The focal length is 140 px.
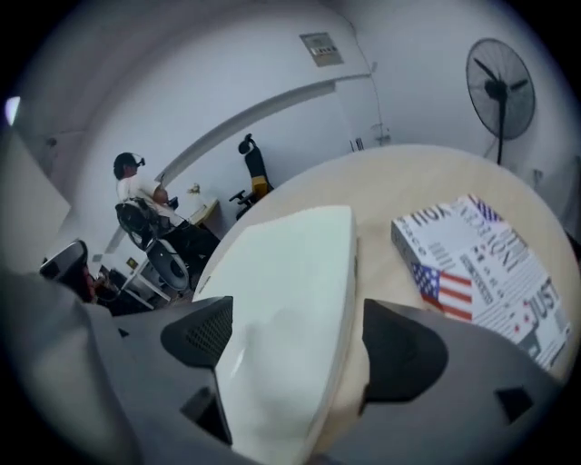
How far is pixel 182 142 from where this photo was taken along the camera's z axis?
117.9 centimetres

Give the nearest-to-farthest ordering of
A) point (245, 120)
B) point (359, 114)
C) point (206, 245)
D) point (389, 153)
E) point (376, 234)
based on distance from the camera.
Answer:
point (376, 234) < point (389, 153) < point (206, 245) < point (245, 120) < point (359, 114)

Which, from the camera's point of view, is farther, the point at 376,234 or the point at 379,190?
the point at 379,190

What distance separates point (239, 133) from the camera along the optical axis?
1412mm

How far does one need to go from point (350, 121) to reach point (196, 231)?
2.393 m

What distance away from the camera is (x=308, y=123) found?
5.016ft

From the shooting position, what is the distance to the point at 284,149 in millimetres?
1655

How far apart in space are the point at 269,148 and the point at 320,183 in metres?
1.456

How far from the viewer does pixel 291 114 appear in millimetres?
1433

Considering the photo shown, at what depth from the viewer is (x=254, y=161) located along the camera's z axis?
136.1cm

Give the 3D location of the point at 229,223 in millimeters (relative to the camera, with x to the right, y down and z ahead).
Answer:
(-983, -131, 2011)

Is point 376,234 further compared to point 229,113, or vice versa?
point 229,113

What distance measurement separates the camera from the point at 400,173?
0.338m

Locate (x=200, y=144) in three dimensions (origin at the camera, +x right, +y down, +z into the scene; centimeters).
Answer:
(-114.8, -108.8, 134.1)

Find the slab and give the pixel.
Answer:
(290,301)

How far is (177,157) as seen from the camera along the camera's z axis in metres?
1.270

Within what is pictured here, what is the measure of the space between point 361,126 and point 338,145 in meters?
0.496

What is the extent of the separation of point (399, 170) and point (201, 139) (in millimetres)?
1927
